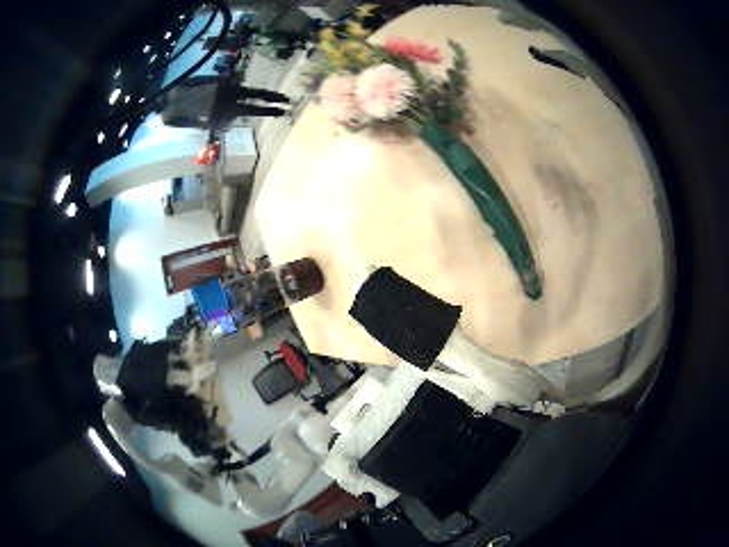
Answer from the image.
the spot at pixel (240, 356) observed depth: 2.00 meters
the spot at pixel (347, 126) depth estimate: 0.21 meters
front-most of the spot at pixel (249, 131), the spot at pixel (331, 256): the spot at pixel (331, 256)
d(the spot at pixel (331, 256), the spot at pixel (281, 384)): 2.12 meters
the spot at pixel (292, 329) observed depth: 2.57 meters
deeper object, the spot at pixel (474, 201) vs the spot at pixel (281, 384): the spot at pixel (281, 384)
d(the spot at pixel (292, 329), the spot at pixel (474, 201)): 2.87 meters
